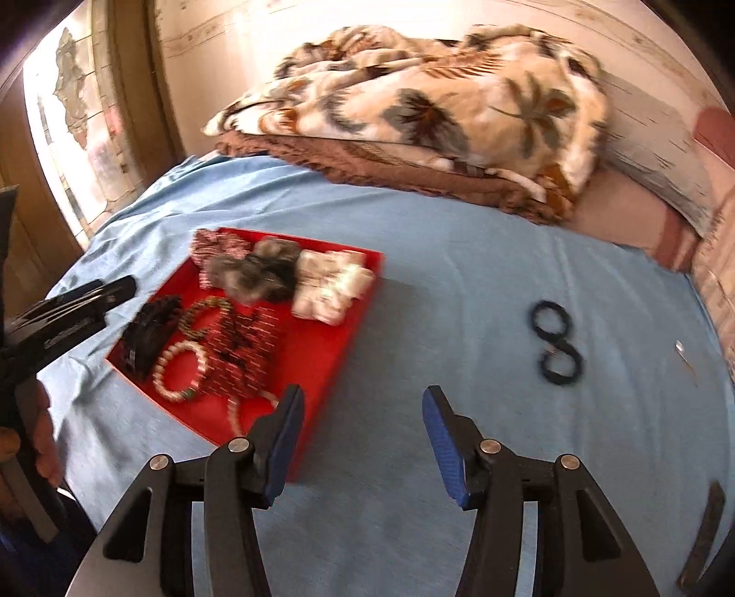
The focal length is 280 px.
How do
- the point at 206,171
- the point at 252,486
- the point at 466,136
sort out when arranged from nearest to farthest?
1. the point at 252,486
2. the point at 466,136
3. the point at 206,171

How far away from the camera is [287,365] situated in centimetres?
24.6

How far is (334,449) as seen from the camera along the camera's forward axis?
0.200 meters

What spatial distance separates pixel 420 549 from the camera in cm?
14.4

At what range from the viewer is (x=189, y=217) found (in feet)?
1.388

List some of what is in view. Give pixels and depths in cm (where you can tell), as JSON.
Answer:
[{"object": "tray", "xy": [317, 363], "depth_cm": 24.6}, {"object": "small metal pin", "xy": [681, 352]}]

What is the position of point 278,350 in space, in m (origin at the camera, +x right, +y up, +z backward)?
(-0.079, -0.032, -0.255)

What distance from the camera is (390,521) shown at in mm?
161

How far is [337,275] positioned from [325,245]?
2.30 inches

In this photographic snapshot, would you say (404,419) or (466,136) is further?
(466,136)

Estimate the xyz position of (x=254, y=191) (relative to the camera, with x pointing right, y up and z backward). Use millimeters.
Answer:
(-203, 234, -464)

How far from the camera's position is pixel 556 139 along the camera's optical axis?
1.024 feet

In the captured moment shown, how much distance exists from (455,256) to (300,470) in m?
0.299

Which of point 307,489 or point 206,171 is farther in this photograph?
point 206,171

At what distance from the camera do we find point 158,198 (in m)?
0.498

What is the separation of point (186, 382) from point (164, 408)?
47 mm

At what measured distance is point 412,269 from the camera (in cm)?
32.8

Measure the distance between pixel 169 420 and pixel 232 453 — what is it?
0.204m
